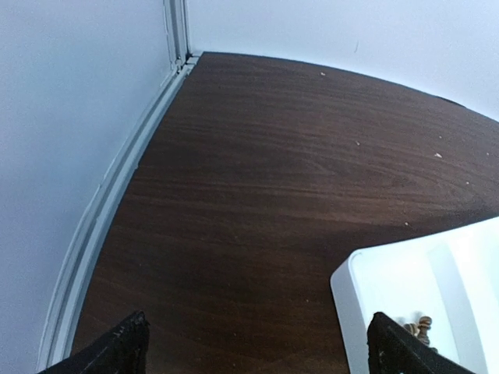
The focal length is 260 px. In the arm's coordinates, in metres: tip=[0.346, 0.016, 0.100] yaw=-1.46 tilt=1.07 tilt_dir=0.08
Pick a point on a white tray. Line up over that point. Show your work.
White tray: pixel (440, 276)
Where the gripper would land: (251, 345)
Offset right in the image ≈ 0.173 m
Offset up in the image ≈ 0.043 m
Image right, in the arm's axes = (cos(yaw), sin(yaw)) = (cos(-1.46), sin(-1.46)) = (0.111, -0.994)
Image up, in the arm's axes = (-sin(yaw), cos(yaw)) = (0.994, 0.111)
Move = offset right · image right + offset up · image up = 0.173 · (0.111, -0.994) + 0.043 · (0.994, 0.111) = (0.062, -0.167) m
New position = tip + move = (0.346, 0.016) + (0.062, -0.167) = (0.408, -0.151) m
Length of the move = √(0.062² + (-0.167)²) = 0.178 m
Lined up before the move (within 0.02 m)? 0.178 ≥ 0.02, so no
